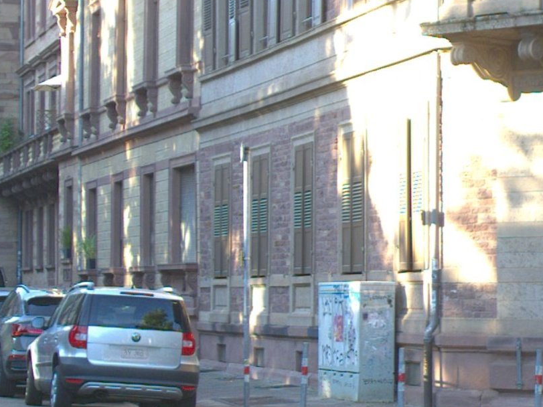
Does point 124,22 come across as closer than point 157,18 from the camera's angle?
No

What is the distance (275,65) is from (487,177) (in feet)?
34.8

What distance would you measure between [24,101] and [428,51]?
47.0m

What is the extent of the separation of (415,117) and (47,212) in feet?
148

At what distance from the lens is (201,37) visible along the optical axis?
4515cm

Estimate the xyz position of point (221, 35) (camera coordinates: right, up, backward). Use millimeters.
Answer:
(-928, 3140, -43151)

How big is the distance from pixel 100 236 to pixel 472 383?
91.2ft

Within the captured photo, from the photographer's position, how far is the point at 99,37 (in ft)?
187

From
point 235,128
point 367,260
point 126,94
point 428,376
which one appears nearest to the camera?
point 428,376

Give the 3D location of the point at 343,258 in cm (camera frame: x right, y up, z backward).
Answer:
(109, -81, -3457)

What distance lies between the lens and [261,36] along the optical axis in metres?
40.3

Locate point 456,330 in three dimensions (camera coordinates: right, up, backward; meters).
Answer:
(2.36, -1.60, -29.11)

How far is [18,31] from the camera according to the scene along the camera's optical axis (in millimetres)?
76415

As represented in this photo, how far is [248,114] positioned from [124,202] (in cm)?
1246

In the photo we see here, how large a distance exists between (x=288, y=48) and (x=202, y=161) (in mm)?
6985

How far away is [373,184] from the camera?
109 ft

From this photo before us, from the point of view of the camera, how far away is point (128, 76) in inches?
2081

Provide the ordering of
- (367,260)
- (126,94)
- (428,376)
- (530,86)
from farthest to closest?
(126,94) > (367,260) > (428,376) > (530,86)

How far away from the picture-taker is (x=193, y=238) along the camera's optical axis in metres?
45.4

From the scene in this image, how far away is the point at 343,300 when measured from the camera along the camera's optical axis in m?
32.1

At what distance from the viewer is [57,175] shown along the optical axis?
2512 inches

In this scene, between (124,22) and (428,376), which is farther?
(124,22)

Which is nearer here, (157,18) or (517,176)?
(517,176)
